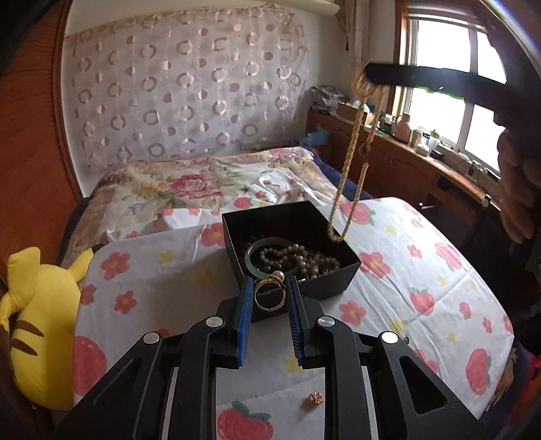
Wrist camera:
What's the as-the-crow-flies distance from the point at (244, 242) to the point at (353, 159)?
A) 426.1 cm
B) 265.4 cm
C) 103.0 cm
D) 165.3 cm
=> D
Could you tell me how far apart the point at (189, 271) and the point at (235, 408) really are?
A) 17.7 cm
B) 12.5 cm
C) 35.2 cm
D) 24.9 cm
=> A
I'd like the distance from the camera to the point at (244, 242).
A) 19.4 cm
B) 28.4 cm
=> B
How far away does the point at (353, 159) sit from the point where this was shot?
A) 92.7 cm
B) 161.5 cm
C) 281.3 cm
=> B
